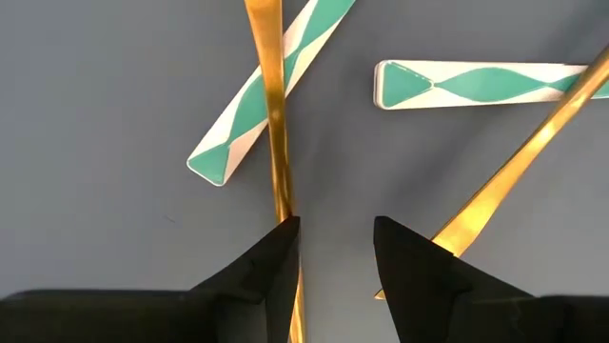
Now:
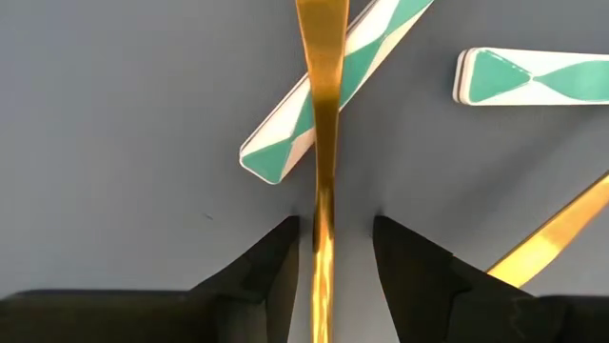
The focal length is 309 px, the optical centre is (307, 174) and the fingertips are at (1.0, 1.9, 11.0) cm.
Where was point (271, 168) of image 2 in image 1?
[215, 170]
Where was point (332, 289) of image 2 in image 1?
[302, 285]
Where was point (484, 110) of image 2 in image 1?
[401, 112]
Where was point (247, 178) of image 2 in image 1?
[199, 180]
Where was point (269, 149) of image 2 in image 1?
[210, 152]
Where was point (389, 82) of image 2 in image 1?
[317, 89]
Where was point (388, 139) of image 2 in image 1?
[324, 139]
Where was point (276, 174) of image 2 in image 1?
[220, 176]
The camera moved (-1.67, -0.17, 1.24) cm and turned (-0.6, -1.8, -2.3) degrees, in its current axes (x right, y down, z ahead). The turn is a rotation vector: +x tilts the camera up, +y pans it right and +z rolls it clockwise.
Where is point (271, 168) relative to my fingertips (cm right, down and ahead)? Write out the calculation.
Match in image 1: (215, 170)
Lens distortion: small
Corrected for the turn = (215, 170) rotated by (0.6, 1.8, 2.3) degrees = (226, 163)
Disparity in x = 226 − 271 = -45 px
Pixels from centre = 226 − 307 = -81 px
Depth = (focal length × move right − pixels from centre × move ahead) ÷ disparity = (309 × (-1.67) − (-81) × 1.24) ÷ (-45) = (-516.03 − (-100.44)) ÷ (-45) = -415.59 ÷ (-45) = 9.2 cm
Right of the camera = (x − centre x) × depth ÷ focal length = (271 − 307) × 9.2 ÷ 309 = -1.1 cm
Down from the camera = (y − centre y) × depth ÷ focal length = (168 − 174) × 9.2 ÷ 309 = -0.2 cm
From the fingertips = (right, down, depth) − fingertips = (-1.1, -0.2, 9.2) − (1.0, 1.9, 11.0) = (-2.1, -2.1, -1.8) cm
Would the fingertips close on that exact spot? no
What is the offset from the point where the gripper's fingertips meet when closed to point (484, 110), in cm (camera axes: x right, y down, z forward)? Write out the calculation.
Match in image 1: (401, 112)
Lens distortion: small
Corrected for the turn = (401, 112) rotated by (0.6, 1.8, 2.3) degrees = (414, 112)
Disparity in x = 414 − 484 = -70 px
Pixels from centre = 414 − 307 = 107 px
Depth = (focal length × move right − pixels from centre × move ahead) ÷ disparity = (309 × (-1.67) − 107 × 1.24) ÷ (-70) = (-516.03 − 132.68) ÷ (-70) = -648.71 ÷ (-70) = 9.3 cm
Right of the camera = (x − centre x) × depth ÷ focal length = (484 − 307) × 9.3 ÷ 309 = 5.3 cm
Down from the camera = (y − centre y) × depth ÷ focal length = (110 − 174) × 9.3 ÷ 309 = -1.9 cm
From the fingertips = (right, down, depth) − fingertips = (5.3, -1.9, 9.3) − (1.0, 1.9, 11.0) = (4.3, -3.8, -1.7) cm
Would the fingertips close on that exact spot? no
